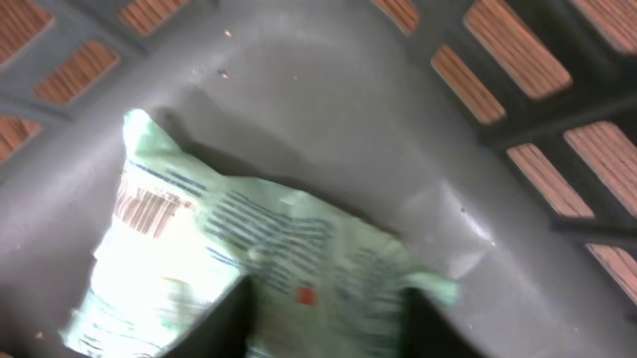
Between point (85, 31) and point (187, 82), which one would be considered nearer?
point (85, 31)

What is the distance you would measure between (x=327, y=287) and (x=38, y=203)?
0.122 meters

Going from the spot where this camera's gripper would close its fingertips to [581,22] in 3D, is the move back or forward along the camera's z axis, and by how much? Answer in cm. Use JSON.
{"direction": "back", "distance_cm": 4.2}

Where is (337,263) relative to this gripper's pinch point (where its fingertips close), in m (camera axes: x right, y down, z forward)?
(0.006, -0.009, 0.000)

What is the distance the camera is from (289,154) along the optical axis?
0.123 m

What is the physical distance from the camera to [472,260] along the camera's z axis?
0.116 metres

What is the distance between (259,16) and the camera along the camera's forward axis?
11.9cm

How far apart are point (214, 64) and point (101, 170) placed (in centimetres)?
6.2

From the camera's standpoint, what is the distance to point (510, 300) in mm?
114

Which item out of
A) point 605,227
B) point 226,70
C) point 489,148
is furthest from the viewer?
point 226,70

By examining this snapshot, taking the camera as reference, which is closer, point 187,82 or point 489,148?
point 489,148

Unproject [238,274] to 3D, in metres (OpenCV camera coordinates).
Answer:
(-0.023, 0.027, 0.092)

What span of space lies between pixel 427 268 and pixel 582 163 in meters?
0.059

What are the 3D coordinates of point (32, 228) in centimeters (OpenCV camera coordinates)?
(-11.6, 1.9, 12.9)

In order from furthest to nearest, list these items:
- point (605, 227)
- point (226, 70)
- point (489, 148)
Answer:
point (226, 70), point (489, 148), point (605, 227)

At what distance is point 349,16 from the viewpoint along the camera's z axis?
0.114 metres

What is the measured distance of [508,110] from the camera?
0.082m

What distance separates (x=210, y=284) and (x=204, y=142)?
56mm

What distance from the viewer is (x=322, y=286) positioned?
92 millimetres

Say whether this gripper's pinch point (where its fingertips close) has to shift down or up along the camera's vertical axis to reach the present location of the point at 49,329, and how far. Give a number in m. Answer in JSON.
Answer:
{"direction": "down", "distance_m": 0.027}

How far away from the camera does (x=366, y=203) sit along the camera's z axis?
120 millimetres

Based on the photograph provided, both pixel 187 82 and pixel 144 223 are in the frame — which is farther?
pixel 187 82

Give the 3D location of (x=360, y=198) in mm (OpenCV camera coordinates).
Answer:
(15, 7, 120)

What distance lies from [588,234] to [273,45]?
117 millimetres

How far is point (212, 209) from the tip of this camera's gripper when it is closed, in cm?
4.1

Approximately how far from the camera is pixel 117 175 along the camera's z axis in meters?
0.127

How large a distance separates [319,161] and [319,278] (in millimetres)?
45
